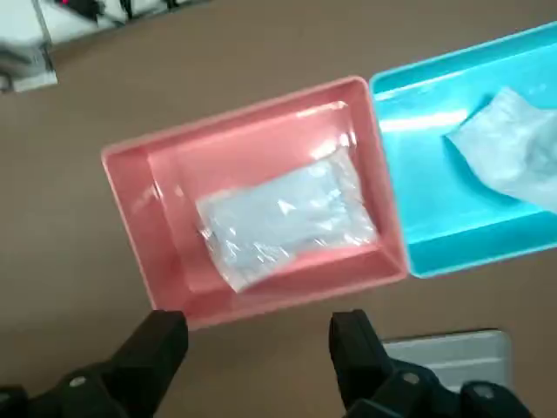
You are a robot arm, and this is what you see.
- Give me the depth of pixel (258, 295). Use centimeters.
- 46.7 centimeters, roughly.
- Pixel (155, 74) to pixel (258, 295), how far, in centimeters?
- It's about 34.6 centimeters.
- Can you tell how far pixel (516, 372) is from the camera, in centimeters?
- Estimated at 51.7 centimeters.
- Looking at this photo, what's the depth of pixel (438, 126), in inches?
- Pixel (438, 126) sits about 18.4 inches away.
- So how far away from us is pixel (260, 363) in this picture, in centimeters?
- Approximately 54.3 centimeters.
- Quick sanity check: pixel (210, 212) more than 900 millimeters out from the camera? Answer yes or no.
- No.
